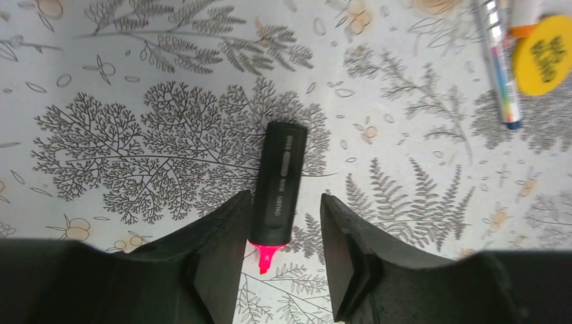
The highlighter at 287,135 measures 2.5 cm across.
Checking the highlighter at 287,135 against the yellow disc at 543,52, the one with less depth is the highlighter.
